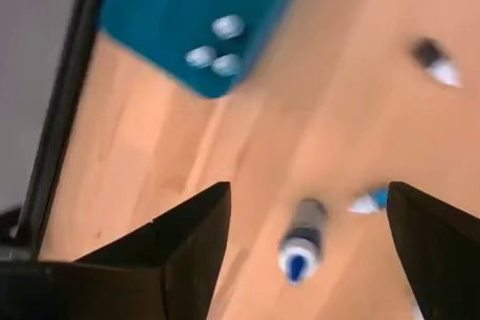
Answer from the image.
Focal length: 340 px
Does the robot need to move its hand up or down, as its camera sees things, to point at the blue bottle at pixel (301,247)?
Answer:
down
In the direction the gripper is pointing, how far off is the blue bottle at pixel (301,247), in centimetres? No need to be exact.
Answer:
12 centimetres
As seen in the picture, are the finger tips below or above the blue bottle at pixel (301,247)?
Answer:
above
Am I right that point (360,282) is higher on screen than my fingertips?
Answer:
no
